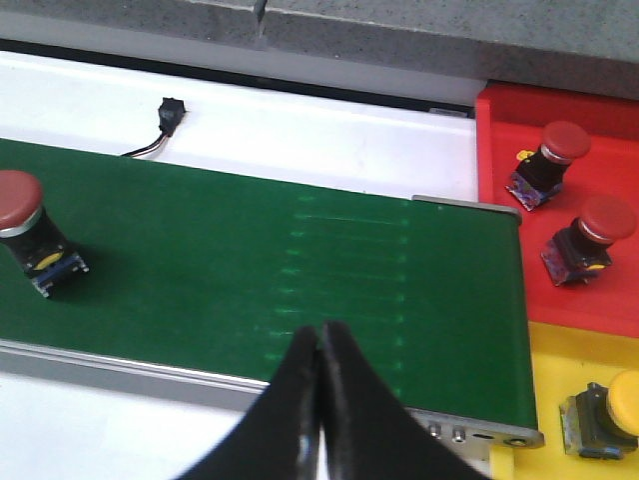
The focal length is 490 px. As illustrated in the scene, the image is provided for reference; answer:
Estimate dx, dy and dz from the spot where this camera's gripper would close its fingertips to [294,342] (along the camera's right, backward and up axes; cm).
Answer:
(-0.8, 1.7, 0.9)

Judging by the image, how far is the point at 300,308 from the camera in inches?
12.05

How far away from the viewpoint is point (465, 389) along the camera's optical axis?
11.13 inches

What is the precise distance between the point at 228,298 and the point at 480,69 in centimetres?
31.4

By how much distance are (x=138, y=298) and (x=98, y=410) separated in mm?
93

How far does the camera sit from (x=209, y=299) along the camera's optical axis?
1.006 ft

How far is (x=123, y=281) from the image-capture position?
311mm

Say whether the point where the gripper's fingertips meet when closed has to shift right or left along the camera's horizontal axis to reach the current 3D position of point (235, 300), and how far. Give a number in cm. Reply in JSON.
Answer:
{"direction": "left", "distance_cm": 5.4}

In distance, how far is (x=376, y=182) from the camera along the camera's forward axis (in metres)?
0.458

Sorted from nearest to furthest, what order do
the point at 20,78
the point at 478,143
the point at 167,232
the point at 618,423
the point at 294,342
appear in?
the point at 294,342, the point at 618,423, the point at 167,232, the point at 478,143, the point at 20,78

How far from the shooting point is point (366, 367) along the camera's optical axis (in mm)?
91

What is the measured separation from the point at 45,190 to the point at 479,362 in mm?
310

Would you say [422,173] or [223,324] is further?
[422,173]

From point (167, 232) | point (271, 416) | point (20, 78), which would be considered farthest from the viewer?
point (20, 78)

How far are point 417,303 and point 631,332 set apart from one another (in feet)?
0.526

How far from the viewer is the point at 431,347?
0.296m

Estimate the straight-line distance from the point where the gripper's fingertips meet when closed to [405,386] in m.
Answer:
0.182

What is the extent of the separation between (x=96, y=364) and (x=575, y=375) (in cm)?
32.5

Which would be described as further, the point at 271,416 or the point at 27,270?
the point at 27,270

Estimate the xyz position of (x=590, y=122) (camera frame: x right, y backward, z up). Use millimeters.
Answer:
(267, -484, 103)

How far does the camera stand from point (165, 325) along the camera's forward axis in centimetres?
29.6

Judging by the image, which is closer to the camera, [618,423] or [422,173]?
[618,423]

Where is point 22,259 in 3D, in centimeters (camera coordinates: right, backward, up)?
(-16.3, -27.5, -1.7)

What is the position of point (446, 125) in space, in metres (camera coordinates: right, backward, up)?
(0.133, -0.503, 0.105)

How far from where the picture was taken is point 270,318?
30.2 cm

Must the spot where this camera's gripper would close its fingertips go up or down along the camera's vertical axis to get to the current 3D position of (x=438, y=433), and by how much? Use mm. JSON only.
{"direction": "down", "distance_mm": 84}

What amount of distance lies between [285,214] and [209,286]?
7.3 cm
